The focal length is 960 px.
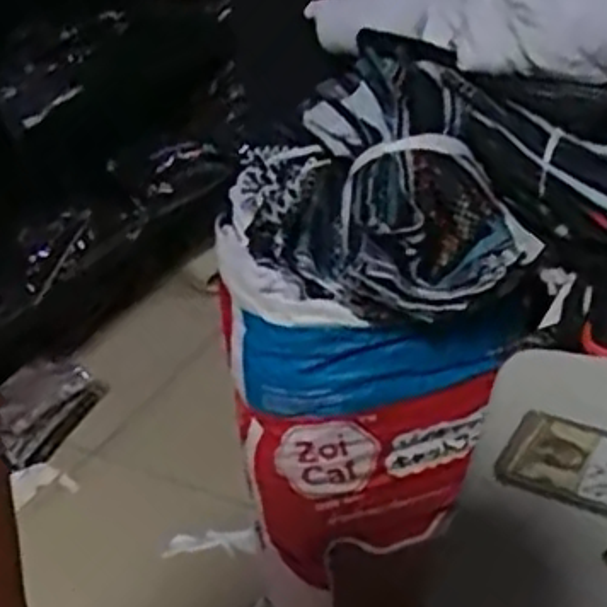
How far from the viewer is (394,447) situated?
1165 mm

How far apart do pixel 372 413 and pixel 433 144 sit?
339 mm

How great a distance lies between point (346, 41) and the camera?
45.32 inches

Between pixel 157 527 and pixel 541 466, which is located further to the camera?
pixel 157 527

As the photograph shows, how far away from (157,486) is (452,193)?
104.4cm

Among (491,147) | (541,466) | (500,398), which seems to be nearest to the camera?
(541,466)

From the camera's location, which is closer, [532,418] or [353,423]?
[532,418]

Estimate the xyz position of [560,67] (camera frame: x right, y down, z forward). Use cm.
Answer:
(26.1, -24.0, 96.3)

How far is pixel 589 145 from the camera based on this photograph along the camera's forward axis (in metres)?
0.99

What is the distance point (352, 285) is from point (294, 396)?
18.9 cm

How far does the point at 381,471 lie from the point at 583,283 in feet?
1.11

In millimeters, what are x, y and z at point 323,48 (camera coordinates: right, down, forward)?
(24, -312, 1176)

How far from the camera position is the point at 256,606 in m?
1.58

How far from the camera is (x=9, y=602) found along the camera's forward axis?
344 mm

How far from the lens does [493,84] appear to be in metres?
1.01

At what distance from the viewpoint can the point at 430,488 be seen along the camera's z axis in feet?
3.97

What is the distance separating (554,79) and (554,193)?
132 mm

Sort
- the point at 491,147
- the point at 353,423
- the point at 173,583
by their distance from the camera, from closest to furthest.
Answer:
the point at 491,147 → the point at 353,423 → the point at 173,583

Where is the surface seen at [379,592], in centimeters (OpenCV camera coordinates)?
(10.0, 38.0, 124.7)

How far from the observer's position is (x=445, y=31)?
3.346 ft

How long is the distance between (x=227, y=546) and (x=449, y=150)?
102.9cm

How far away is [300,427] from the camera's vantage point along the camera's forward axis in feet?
3.58
